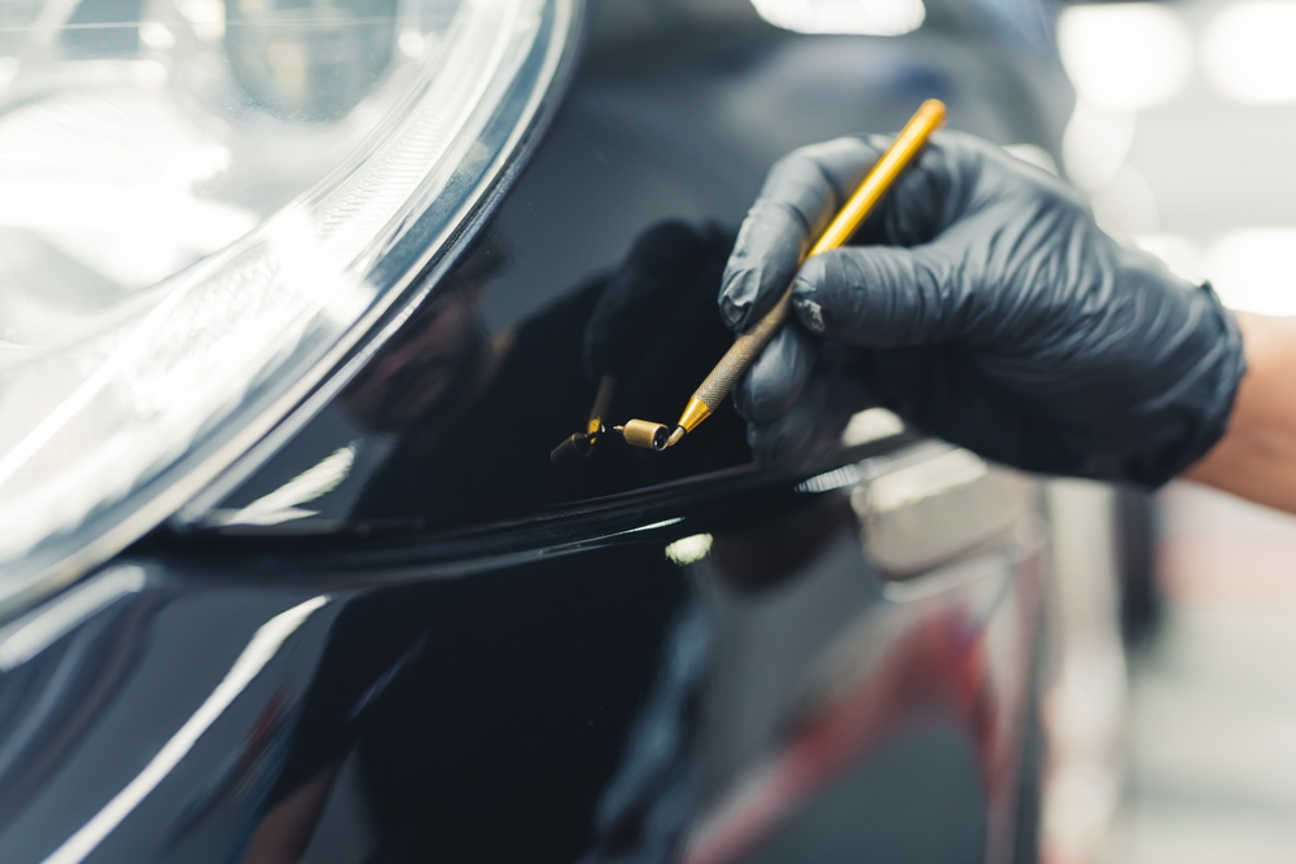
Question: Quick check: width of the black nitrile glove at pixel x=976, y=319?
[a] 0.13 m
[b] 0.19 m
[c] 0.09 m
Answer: c

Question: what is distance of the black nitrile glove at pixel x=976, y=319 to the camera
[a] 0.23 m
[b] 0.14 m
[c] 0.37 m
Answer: c

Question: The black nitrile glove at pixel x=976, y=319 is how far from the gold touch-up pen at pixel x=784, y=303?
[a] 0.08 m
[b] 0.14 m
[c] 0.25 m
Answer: a

